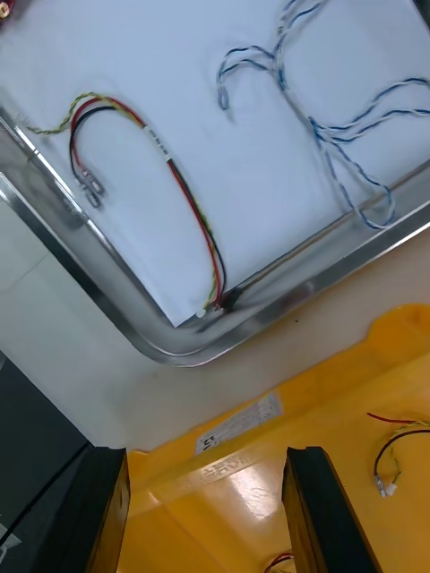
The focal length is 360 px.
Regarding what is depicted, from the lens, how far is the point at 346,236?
0.207 metres

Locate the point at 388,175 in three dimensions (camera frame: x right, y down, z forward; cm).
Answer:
(10.2, -6.2, 19.8)

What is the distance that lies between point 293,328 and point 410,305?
7.5 centimetres

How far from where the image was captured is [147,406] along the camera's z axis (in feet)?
0.952

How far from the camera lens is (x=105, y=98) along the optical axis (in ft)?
0.683

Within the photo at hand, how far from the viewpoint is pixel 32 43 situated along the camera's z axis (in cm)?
20.4

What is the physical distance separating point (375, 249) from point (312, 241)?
0.039m

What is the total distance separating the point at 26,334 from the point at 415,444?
1.015ft

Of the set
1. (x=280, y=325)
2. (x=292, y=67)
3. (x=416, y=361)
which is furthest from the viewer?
(x=280, y=325)

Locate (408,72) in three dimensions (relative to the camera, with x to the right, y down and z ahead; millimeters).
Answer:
(104, -111, 181)

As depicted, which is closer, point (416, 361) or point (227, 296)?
point (416, 361)

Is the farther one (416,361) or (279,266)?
(279,266)

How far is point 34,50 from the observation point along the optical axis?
206mm

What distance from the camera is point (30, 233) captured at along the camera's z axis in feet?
0.826

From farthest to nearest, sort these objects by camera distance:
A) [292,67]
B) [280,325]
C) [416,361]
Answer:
[280,325] > [292,67] > [416,361]

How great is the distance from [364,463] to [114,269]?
0.237 metres

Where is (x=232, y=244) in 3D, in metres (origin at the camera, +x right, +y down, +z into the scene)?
(0.016, -0.026, 0.226)

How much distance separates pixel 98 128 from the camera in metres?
0.215

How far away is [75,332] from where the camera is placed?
0.908 ft

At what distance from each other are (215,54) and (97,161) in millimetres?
93

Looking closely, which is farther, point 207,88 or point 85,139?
point 85,139

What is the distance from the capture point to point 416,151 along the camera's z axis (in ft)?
0.631
